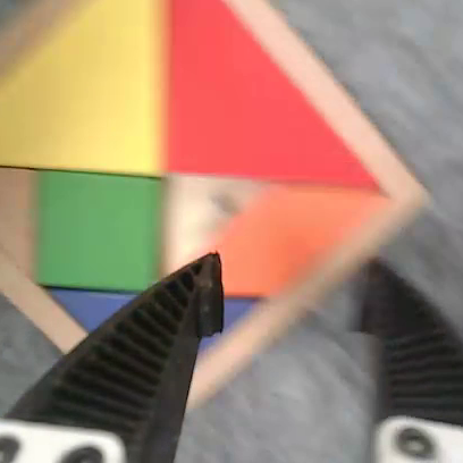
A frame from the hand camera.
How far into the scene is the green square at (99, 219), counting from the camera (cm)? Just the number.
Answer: 15.7
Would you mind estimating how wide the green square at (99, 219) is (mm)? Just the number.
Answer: 36
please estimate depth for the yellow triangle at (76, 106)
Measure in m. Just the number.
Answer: 0.153
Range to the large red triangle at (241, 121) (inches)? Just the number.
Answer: 6.3
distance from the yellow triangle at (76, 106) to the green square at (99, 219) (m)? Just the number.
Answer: 0.035
